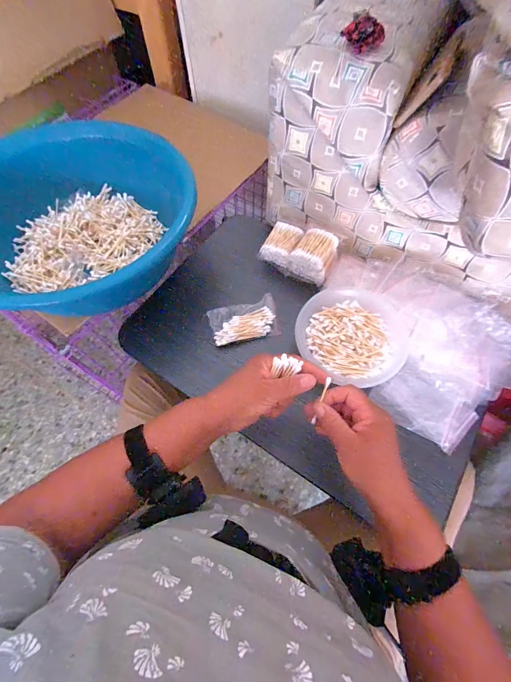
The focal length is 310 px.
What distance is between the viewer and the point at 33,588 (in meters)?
0.204

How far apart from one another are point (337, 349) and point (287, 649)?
0.357 metres

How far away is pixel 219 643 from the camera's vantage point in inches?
7.49

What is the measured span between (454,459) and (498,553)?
242 millimetres

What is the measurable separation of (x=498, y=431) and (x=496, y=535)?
18.1 centimetres

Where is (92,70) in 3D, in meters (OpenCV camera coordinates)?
(-0.437, -0.724, 0.835)

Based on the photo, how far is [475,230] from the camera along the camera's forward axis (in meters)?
0.338

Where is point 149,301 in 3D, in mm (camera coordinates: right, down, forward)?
(-202, -75, 595)

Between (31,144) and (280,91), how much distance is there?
444 mm

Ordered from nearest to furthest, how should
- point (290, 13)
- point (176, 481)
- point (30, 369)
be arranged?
point (176, 481) < point (290, 13) < point (30, 369)

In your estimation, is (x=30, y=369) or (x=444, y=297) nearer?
(x=444, y=297)

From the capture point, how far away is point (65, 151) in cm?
58.8

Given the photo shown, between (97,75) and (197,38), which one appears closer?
(197,38)

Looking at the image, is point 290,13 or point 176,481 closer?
point 176,481

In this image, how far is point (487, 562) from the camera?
0.547 meters

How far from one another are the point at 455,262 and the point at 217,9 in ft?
2.322

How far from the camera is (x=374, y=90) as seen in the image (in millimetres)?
388

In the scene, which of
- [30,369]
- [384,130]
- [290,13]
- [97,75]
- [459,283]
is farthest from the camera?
[30,369]

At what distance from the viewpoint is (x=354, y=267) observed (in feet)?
1.881

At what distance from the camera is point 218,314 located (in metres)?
0.540

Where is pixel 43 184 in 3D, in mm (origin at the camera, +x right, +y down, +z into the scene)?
(-400, -295, 587)

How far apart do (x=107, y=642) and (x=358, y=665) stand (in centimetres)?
16.7

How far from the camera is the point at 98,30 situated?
820 mm
